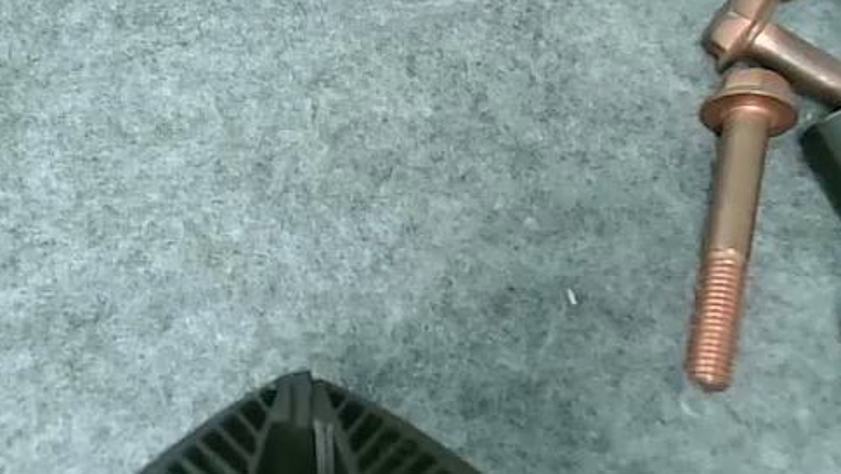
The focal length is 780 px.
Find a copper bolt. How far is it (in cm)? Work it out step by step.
Pixel: (753, 106)
Edges: (687, 359), (759, 70)
Size in pixels = sqrt((759 - 687)^2 + (359 - 70)^2) = 298 px
Physical size: about 7.0 cm
Depth = focal length * physical size / size in pixels = 780 * 7.0 / 298 = 18.3 cm
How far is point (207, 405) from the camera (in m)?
0.166
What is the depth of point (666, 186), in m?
0.188
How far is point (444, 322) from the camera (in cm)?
17.4
